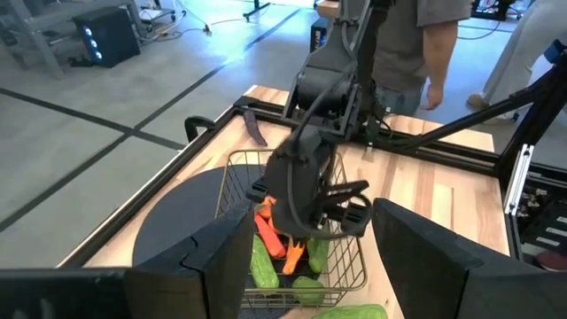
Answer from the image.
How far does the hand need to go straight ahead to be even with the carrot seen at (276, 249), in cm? 33.2 cm.
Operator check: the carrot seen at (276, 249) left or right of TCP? Left.
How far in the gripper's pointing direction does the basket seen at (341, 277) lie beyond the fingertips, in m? 0.307 m.
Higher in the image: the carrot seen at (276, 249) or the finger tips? The finger tips.
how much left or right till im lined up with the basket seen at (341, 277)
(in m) Right by 0.086 m.
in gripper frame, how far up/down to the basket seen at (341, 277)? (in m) Down by 0.306 m.
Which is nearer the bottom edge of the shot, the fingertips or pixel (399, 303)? Pixel (399, 303).
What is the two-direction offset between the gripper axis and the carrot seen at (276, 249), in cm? Left by 2.8 cm / down by 26.5 cm.
